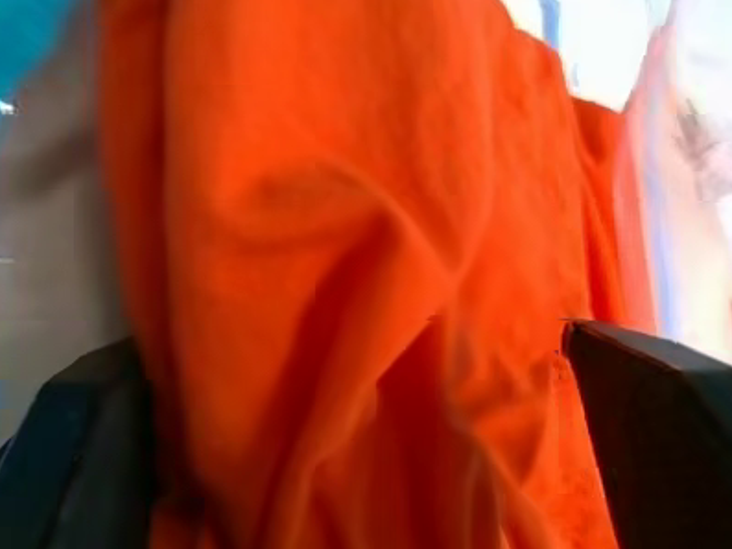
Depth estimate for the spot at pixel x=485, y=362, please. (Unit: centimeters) 10.4
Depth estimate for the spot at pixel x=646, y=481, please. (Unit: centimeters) 8.3
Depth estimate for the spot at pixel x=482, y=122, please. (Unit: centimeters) 11.0
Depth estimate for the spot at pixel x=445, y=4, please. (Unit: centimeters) 11.0
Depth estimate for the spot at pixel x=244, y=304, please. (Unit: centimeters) 8.0
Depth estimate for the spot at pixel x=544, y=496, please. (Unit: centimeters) 10.2
